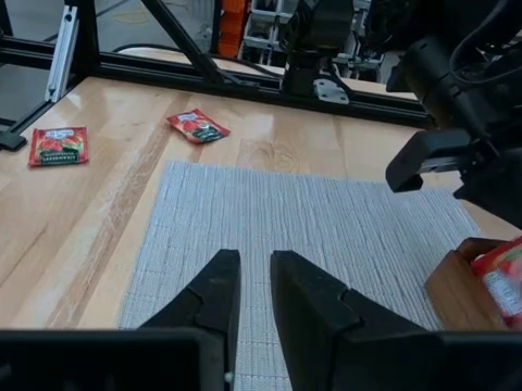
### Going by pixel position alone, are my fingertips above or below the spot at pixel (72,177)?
below

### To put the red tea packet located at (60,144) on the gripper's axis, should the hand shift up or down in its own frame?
down

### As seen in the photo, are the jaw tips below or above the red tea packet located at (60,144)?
below

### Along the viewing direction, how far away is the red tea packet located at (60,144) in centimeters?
roughly 42.4 cm

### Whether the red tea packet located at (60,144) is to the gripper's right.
no

